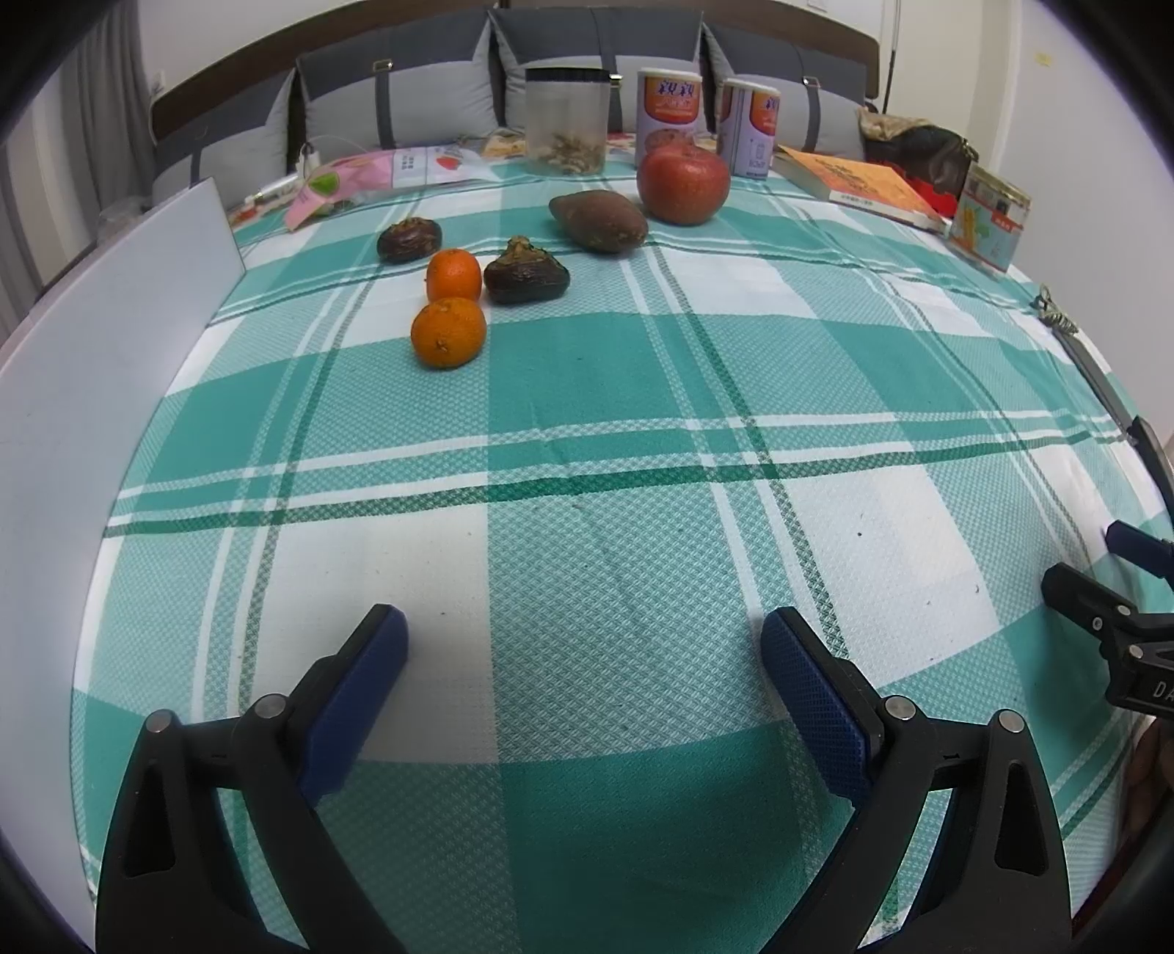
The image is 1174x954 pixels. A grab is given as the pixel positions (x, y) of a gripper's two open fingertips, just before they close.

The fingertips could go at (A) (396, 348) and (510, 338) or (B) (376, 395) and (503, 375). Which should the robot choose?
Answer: A

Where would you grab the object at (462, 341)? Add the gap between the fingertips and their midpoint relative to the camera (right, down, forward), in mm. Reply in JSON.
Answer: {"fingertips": [[401, 351], [502, 340]], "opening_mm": 44, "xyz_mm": [-55, -59, 178]}

